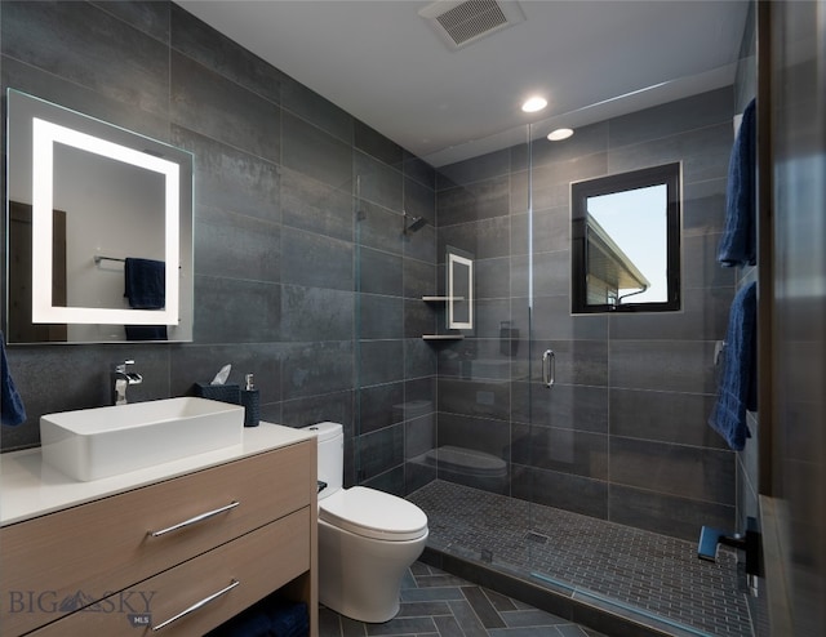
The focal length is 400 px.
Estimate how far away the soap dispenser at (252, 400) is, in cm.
169.9
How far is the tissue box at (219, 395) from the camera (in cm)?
168.9
